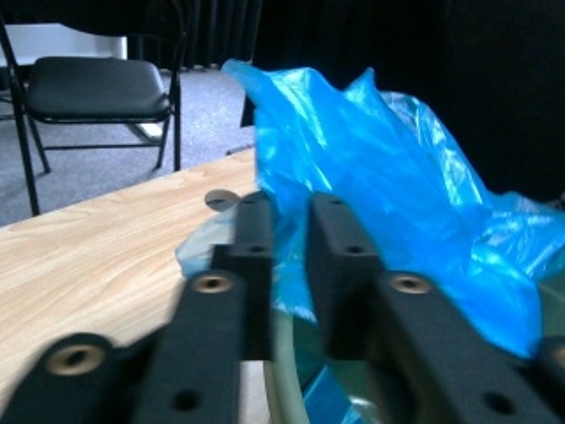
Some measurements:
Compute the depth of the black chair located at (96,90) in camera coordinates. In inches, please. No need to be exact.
I'd say 40 in.
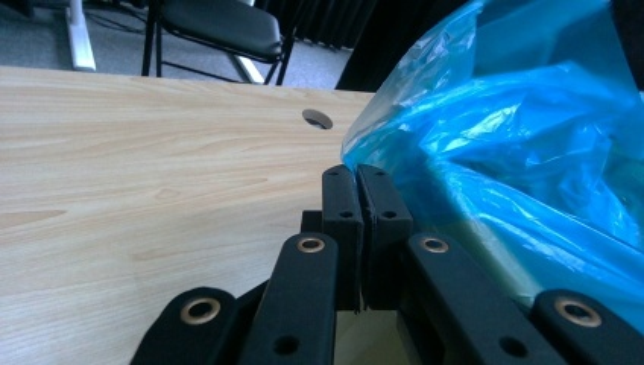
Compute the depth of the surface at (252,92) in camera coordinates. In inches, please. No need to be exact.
I'd say 19 in.
